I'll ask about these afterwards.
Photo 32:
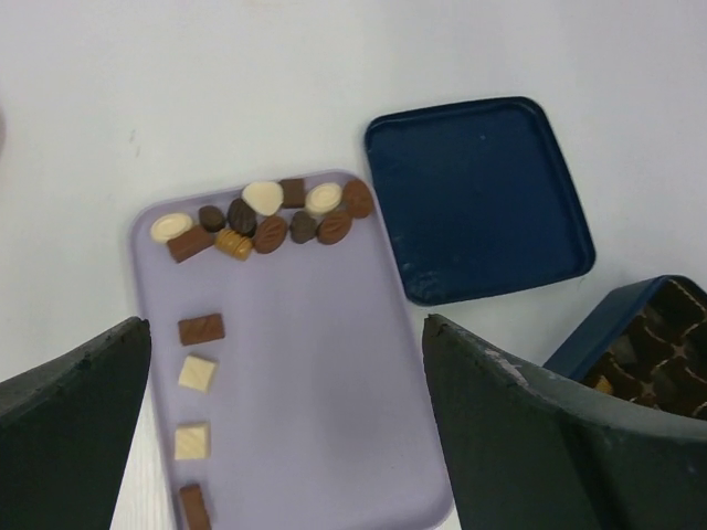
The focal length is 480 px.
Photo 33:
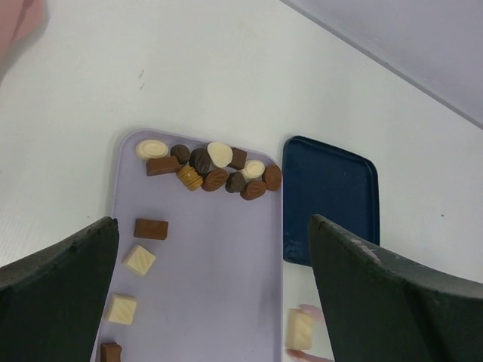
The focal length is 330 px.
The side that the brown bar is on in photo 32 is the left.
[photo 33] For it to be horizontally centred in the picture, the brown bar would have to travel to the right.
